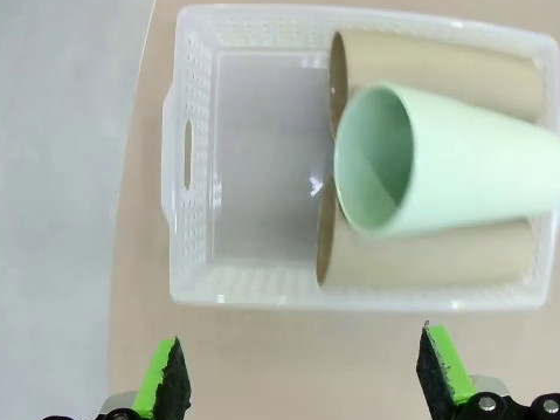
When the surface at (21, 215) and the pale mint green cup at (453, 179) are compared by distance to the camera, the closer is the pale mint green cup at (453, 179).
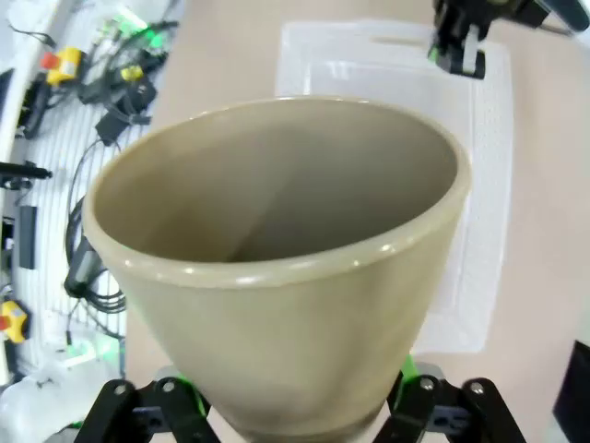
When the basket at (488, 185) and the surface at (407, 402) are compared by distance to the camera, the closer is the surface at (407, 402).
